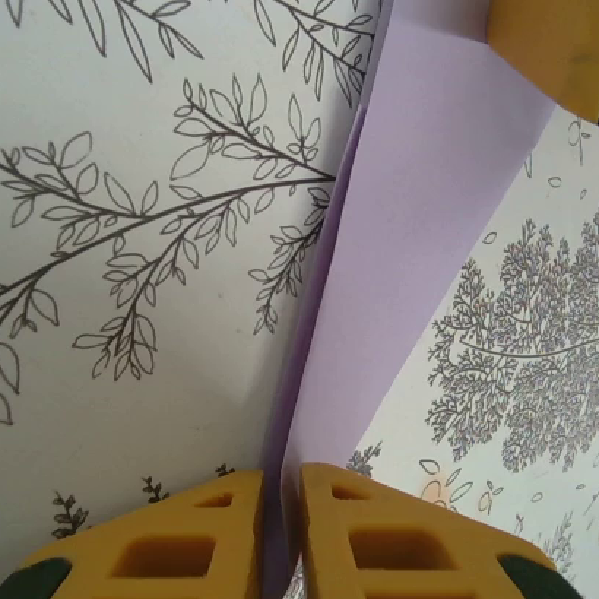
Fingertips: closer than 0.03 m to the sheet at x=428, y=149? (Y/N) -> N
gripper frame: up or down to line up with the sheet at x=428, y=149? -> up
